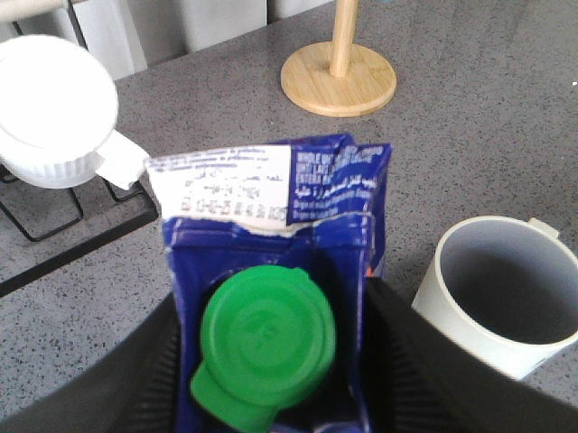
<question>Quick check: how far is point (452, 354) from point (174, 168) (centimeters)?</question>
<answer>6.7 centimeters</answer>
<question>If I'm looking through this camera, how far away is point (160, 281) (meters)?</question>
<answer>0.352 meters</answer>
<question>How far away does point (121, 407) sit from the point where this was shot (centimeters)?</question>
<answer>6.5 centimeters</answer>
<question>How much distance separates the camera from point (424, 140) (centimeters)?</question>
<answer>45.4 centimeters</answer>
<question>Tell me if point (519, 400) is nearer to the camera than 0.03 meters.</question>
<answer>no</answer>
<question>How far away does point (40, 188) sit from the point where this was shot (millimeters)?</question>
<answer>405 millimeters</answer>
